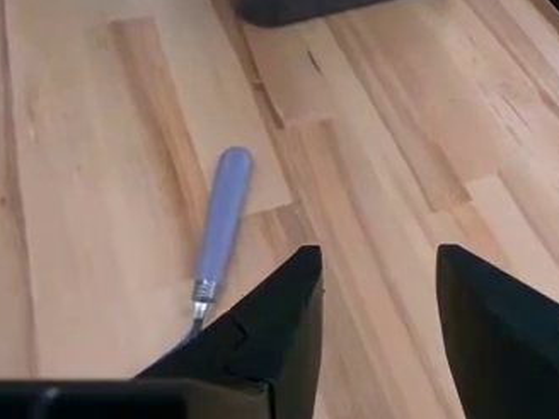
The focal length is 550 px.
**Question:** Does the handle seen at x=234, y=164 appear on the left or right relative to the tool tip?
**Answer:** left

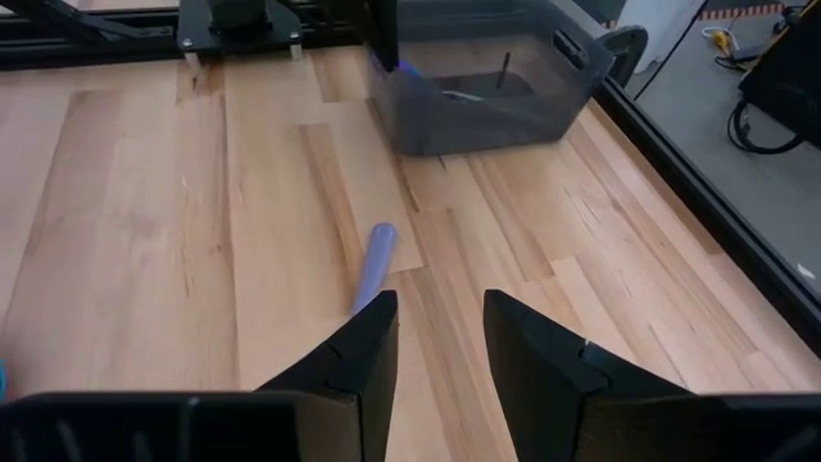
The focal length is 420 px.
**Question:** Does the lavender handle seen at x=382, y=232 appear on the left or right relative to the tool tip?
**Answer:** left

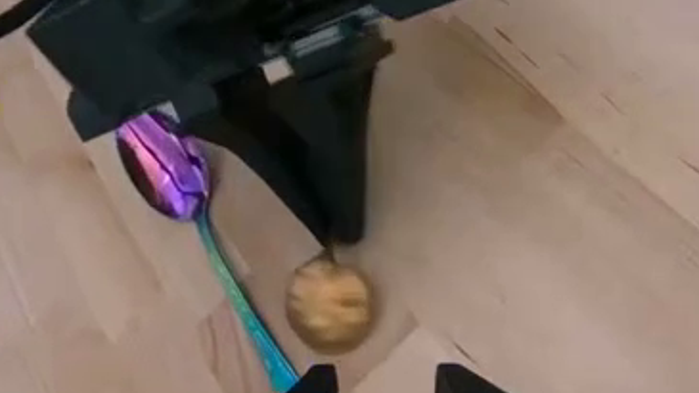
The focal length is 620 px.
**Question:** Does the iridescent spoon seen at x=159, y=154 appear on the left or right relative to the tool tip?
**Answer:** left

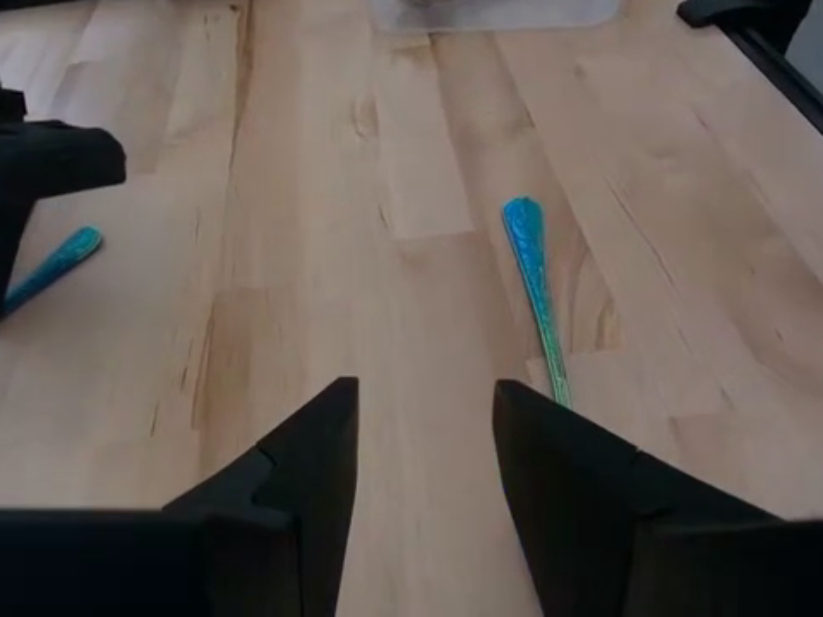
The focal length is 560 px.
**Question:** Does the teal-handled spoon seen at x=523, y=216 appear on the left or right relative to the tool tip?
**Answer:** right

